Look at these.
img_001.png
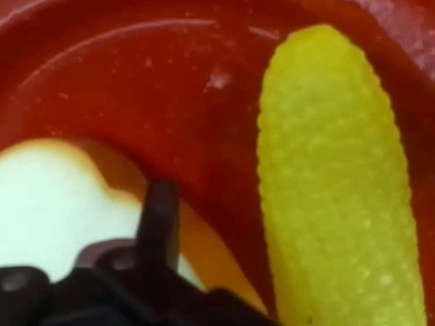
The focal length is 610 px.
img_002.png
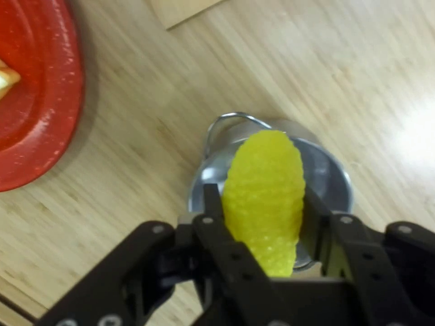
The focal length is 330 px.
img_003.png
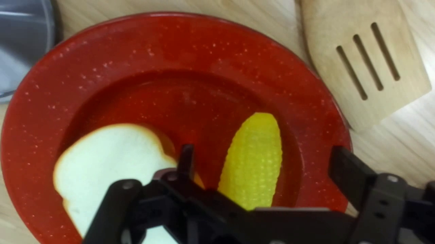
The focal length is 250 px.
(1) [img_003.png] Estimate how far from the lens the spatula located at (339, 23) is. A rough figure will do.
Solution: Roughly 6 inches.
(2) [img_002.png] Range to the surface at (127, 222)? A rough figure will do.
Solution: 14 inches from the camera.
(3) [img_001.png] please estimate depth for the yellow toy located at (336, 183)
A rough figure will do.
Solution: The camera is 6 inches from the yellow toy located at (336, 183).
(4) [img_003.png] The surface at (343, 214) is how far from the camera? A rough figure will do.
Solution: 4 inches, roughly.
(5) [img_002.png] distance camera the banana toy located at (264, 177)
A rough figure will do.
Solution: It's roughly 6 inches from the lens.
